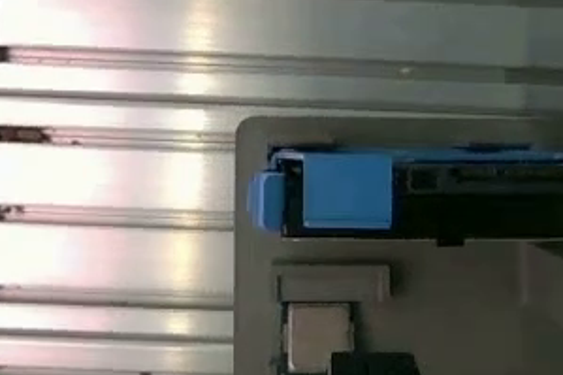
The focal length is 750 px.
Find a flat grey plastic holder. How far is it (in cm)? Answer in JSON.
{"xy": [475, 298], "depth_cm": 37.0}
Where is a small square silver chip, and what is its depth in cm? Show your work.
Pixel: (319, 336)
Opposite edges: (283, 340), (353, 340)
Apparent size = 353 - 283 = 70 px
True size ≈ 3.3 cm
Depth = focal length × true size / apparent size = 750 × 3.3 / 70 = 35.4 cm
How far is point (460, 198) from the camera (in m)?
0.224
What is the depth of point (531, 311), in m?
0.371
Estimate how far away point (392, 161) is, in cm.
22.4
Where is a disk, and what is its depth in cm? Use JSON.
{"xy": [447, 196], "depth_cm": 22.4}
